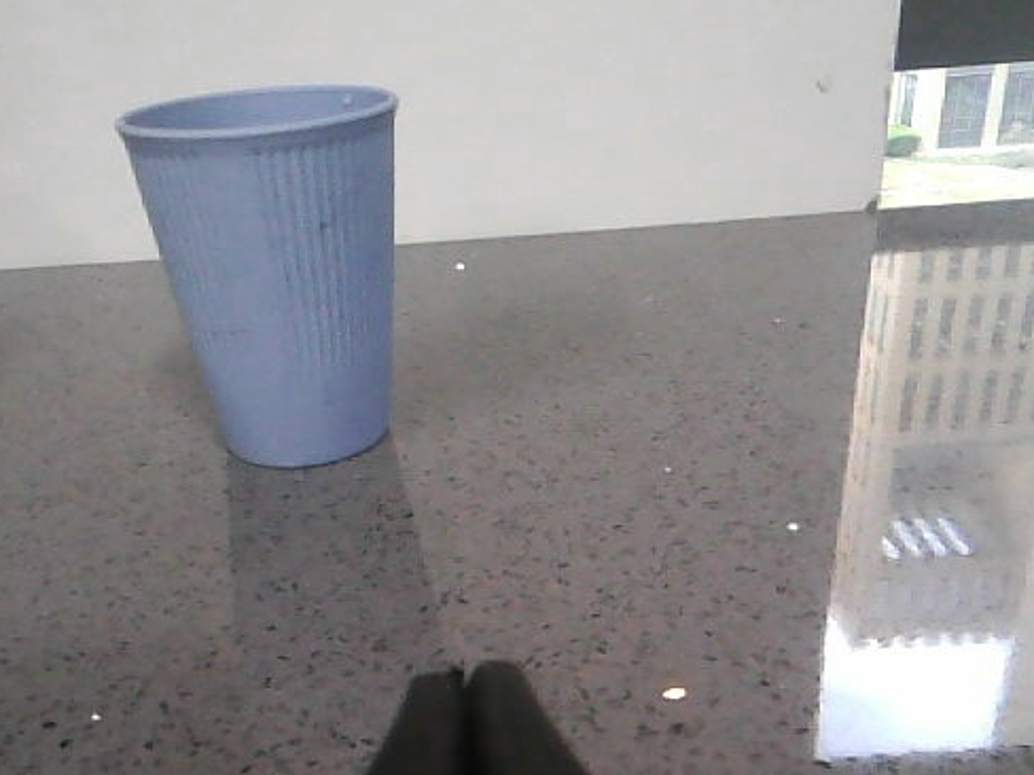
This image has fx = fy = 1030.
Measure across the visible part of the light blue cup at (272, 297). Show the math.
True size ≈ 12.9 cm
Edges: (255, 89), (286, 467)
Size in the image = √((286 − 255)² + (467 − 89)²) = 379 px
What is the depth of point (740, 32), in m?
0.543
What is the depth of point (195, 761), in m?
0.220
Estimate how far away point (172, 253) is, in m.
0.305
